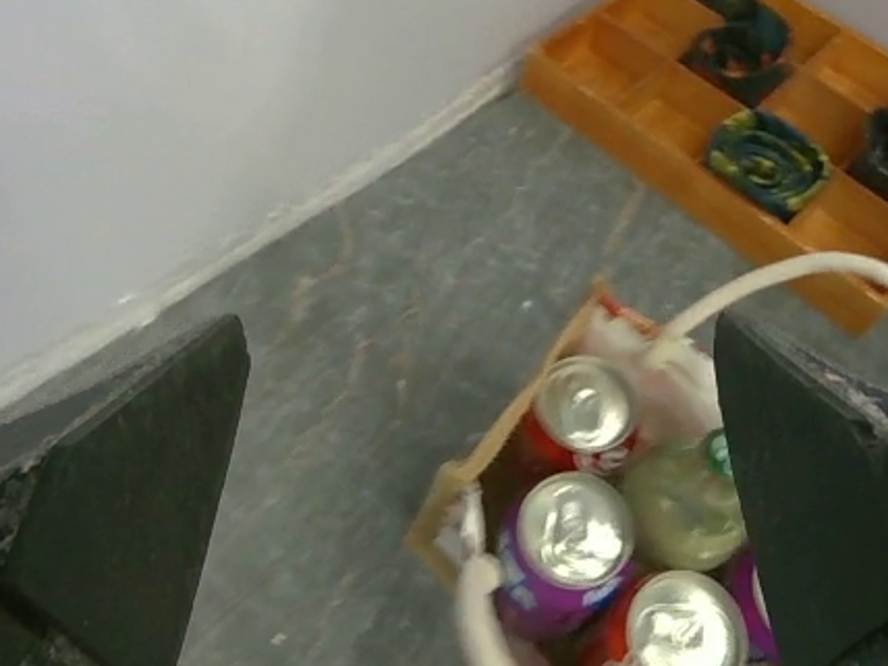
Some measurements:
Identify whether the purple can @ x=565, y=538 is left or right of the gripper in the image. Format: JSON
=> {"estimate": "right"}
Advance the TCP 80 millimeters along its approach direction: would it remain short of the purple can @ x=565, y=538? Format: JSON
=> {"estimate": false}
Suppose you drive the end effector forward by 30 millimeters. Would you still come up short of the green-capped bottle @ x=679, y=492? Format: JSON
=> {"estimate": true}
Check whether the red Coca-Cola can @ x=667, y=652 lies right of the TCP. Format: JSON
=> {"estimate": true}
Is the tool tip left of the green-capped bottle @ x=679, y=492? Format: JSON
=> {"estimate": true}
